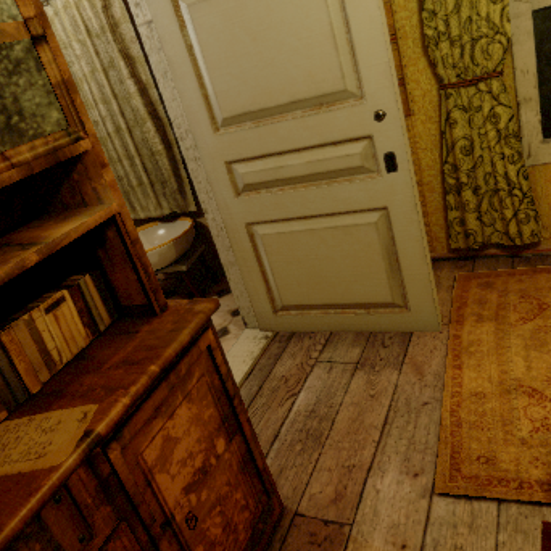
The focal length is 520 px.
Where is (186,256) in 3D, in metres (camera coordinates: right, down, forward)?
(-0.69, -0.15, 3.96)

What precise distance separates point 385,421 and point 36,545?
5.15ft

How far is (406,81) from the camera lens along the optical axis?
9.84 feet

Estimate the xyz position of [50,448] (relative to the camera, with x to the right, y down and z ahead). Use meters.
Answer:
(-0.52, 0.40, 1.23)

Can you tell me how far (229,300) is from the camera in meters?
3.88

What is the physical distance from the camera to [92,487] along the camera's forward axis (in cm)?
126

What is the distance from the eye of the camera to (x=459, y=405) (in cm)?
228

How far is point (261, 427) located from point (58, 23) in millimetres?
3191

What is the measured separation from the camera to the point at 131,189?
13.6 ft

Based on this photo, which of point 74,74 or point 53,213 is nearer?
point 53,213

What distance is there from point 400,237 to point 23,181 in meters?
1.71

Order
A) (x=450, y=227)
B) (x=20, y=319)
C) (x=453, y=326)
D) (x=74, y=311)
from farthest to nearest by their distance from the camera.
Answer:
(x=450, y=227) → (x=453, y=326) → (x=74, y=311) → (x=20, y=319)

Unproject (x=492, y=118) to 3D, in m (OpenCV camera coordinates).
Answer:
(1.19, -0.87, 2.80)

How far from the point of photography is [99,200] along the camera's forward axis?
157 cm

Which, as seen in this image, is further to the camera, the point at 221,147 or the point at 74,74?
the point at 74,74

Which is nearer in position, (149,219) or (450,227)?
(450,227)

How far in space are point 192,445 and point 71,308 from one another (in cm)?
56

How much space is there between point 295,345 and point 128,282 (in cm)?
156

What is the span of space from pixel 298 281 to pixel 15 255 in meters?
1.83

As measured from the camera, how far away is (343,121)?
7.84 feet

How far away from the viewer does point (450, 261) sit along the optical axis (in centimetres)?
345

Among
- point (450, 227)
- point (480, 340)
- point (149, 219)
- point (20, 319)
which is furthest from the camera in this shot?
point (149, 219)

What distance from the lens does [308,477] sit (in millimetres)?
2187
